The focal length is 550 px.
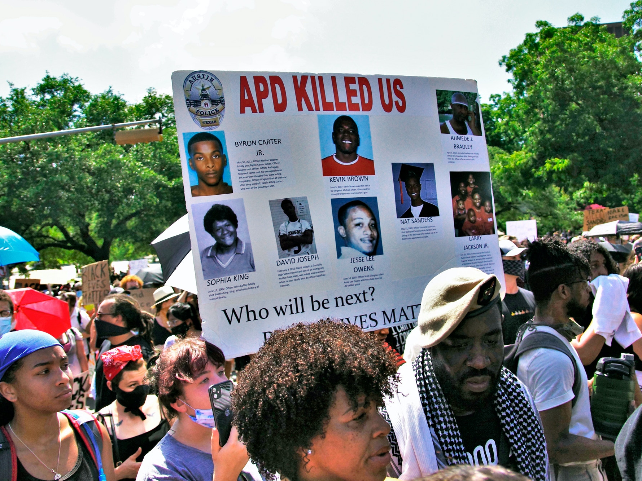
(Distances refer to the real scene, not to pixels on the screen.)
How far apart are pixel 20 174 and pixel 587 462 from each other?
23.8m

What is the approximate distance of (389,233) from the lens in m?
3.14

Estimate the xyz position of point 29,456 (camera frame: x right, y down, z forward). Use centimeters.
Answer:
(-130, 97, 247)

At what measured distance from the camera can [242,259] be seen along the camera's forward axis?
9.00 feet

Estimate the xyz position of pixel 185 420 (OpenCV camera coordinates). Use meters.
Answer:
(-0.59, 0.78, 2.38)

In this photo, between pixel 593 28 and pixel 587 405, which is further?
pixel 593 28

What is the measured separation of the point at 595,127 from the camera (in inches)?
807

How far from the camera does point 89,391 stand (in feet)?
19.5

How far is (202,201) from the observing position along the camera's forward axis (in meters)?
2.68

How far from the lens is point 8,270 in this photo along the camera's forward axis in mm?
17235

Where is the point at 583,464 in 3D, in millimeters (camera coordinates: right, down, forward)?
(1184, 1009, 2450)

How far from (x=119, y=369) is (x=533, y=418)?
8.46ft

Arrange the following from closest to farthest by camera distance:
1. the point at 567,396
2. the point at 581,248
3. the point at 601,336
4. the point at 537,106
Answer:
the point at 567,396, the point at 601,336, the point at 581,248, the point at 537,106

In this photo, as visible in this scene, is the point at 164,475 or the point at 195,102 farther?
the point at 195,102

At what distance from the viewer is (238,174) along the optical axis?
2.77m

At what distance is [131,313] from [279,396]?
3803 millimetres

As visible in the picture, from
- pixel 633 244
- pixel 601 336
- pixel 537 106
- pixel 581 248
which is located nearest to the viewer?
pixel 601 336

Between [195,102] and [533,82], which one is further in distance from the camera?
[533,82]

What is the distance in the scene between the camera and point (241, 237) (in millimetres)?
2746

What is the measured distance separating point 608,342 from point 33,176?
2326 centimetres

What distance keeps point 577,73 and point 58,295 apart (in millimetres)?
19880

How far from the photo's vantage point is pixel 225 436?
1.96 meters

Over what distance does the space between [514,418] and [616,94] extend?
73.0ft
